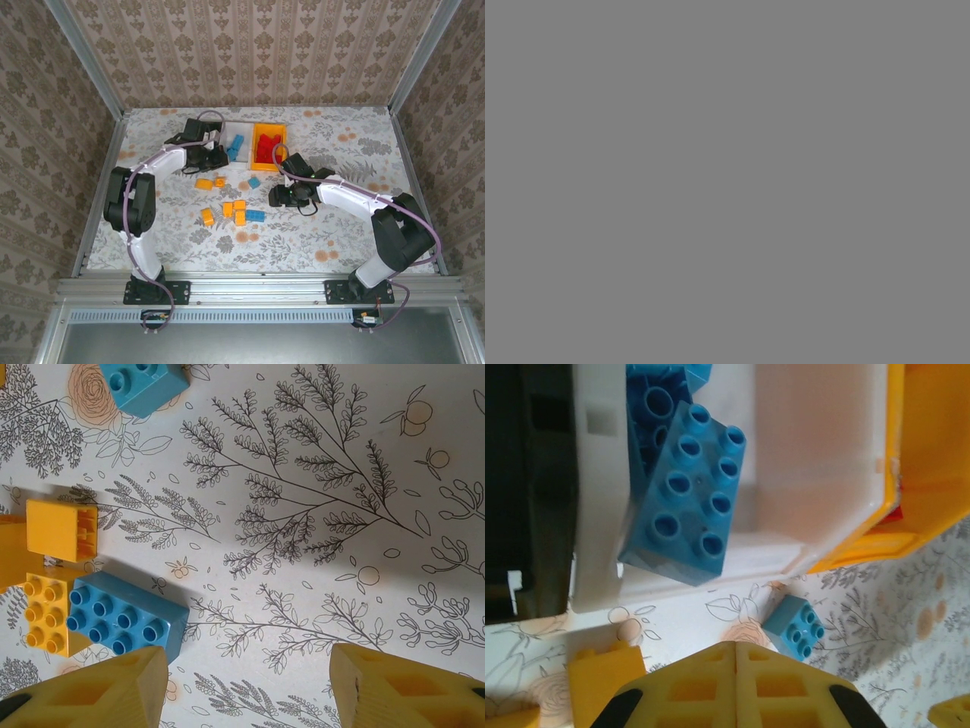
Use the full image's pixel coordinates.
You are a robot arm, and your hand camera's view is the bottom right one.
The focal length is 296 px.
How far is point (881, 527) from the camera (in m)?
0.207
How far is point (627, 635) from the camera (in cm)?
15.1
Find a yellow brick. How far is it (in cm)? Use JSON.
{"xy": [602, 678], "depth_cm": 12.7}
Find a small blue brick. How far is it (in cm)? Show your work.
Location: (794, 626)
Edge pixels: (774, 610), (815, 644)
Apparent span = √((815 − 774)² + (644 − 610)²) = 53 px
Physical span ≈ 3.7 cm
Depth = focal length × physical span / apparent span = 296 × 3.7 / 53 = 20.7 cm
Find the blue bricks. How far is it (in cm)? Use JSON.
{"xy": [683, 508], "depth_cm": 9.8}
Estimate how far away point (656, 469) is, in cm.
9.7
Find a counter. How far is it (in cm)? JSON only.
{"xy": [909, 614], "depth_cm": 31.6}
